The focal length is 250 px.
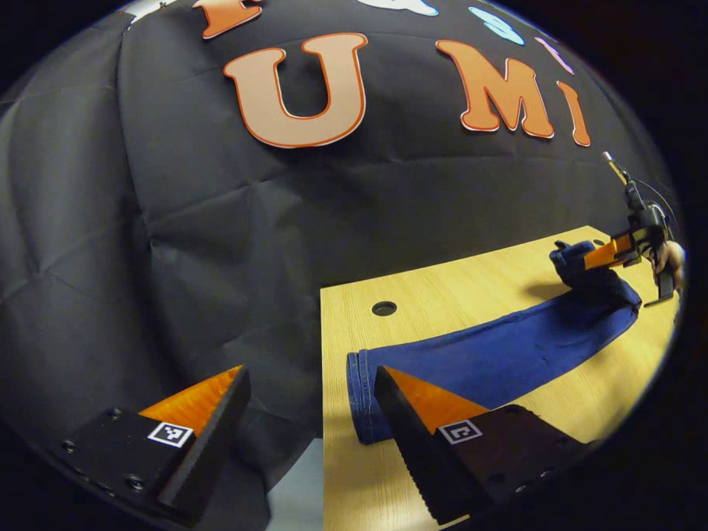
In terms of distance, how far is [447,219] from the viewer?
0.591m

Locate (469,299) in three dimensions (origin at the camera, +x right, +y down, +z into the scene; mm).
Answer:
(265, 84, 523)

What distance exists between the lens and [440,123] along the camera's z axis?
0.440m

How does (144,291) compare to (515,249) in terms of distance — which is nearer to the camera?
(144,291)

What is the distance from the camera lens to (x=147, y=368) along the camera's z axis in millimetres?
307

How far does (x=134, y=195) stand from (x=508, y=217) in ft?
3.043

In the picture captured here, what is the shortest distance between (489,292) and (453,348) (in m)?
0.220

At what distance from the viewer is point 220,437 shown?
0.070 m

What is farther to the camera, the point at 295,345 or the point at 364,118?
the point at 295,345

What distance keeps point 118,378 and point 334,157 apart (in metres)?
0.627

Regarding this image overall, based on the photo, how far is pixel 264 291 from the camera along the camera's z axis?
1.880ft

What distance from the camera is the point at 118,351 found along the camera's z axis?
246 millimetres

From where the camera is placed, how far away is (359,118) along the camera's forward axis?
41.8cm

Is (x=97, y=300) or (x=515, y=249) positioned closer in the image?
(x=97, y=300)

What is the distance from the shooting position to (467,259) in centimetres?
67.7

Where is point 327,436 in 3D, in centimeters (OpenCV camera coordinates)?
(-2.3, 26.2, 26.3)

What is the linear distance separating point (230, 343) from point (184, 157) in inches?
20.18
